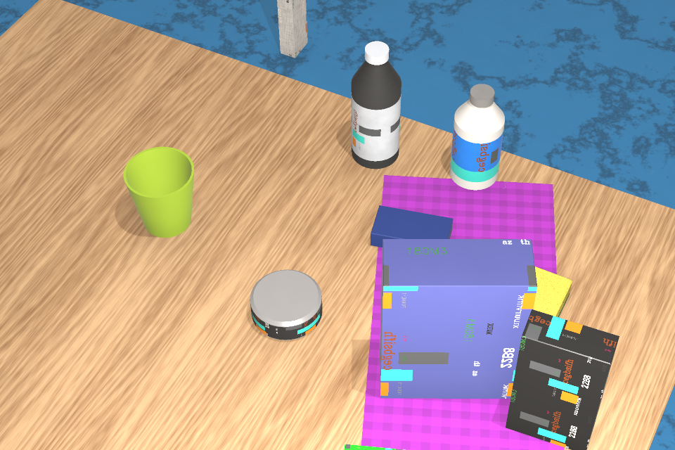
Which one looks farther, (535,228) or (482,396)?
(535,228)

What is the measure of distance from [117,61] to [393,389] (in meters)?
0.697

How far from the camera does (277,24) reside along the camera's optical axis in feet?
10.484

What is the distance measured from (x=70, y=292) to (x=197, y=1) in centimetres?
193.7

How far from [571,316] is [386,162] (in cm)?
32.9

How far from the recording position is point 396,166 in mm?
1589

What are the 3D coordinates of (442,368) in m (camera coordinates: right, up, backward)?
(0.115, -0.157, -1.302)

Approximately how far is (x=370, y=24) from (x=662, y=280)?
73.32 inches

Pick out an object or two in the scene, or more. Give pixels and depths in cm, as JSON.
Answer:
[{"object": "box", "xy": [408, 226], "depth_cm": 148.6}, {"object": "bottle", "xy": [375, 109], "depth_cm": 150.5}]

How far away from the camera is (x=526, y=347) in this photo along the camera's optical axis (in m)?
1.201

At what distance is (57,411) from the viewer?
4.410ft

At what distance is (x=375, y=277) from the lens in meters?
1.466

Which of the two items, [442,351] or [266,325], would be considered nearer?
[442,351]

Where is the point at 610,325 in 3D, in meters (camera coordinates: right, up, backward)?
(0.324, -0.119, -1.414)

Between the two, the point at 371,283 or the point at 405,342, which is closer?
the point at 405,342

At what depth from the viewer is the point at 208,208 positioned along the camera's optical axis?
154.4 centimetres

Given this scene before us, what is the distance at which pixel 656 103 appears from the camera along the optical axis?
9.763 feet

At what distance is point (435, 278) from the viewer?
3.932 ft
